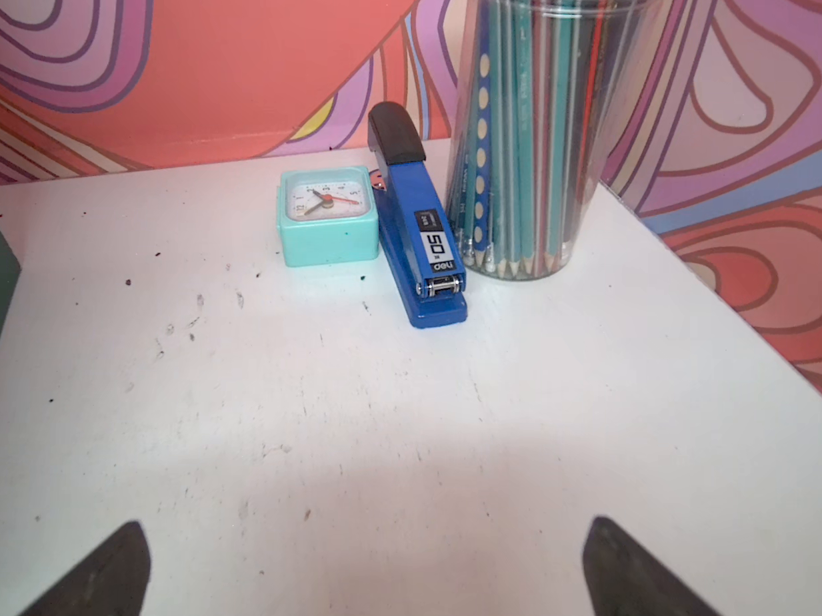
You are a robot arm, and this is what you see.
Question: How much does the wrist need to advance for the fingertips to be even with the blue stapler?
Answer: 17.0 centimetres

Question: Please report the distance between the fingertips and the small teal square clock.
Answer: 21.2 centimetres

Question: For a student exercise: find the displacement, in the gripper frame, from the fingertips to the pen cup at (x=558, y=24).
Answer: 8.0 centimetres to the right / 9.7 centimetres up / 15.9 centimetres forward

Question: Relative to the gripper, how far over to the left or right is the blue stapler?
Answer: 2.6 centimetres to the right

